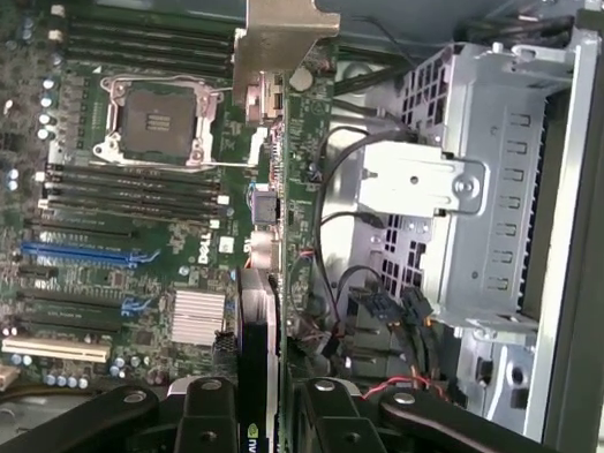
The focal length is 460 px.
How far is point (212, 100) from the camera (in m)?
0.371
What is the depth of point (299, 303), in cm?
39.1
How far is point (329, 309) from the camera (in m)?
0.390
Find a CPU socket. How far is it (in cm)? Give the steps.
Location: (161, 115)
Opposite edges: (107, 118), (209, 125)
Span in pixels = √((209 - 107)² + (125 - 118)²) = 102 px
Physical span ≈ 8.6 cm
Distance from the camera = focal length · physical span / span in pixels = 460 · 8.6 / 102 = 38.8 cm
